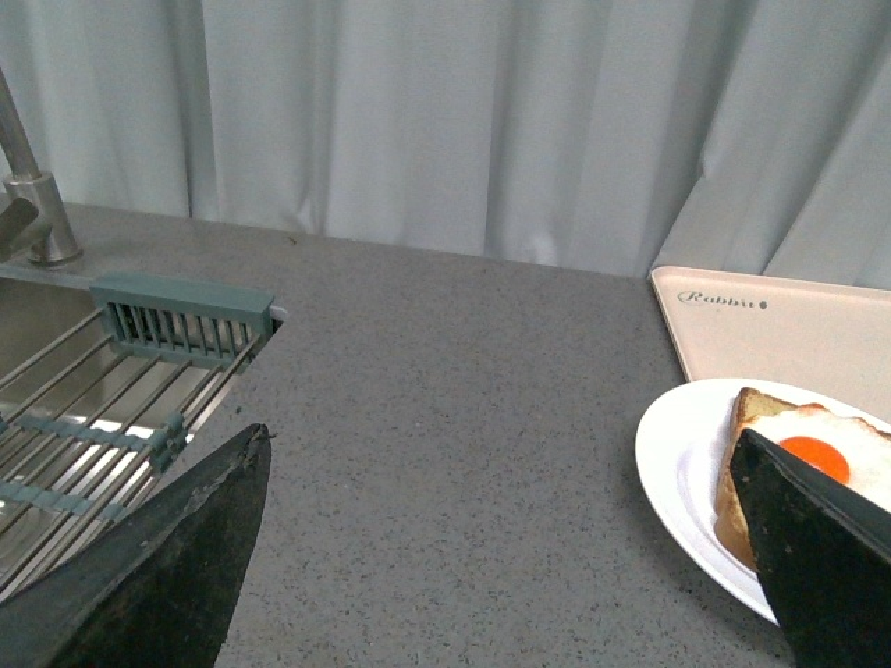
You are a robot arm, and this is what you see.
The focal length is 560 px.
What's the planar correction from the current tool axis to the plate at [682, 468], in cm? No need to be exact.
It's 16 cm to the right and 20 cm down.
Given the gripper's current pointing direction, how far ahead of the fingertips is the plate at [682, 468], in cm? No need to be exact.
22 cm in the pointing direction.
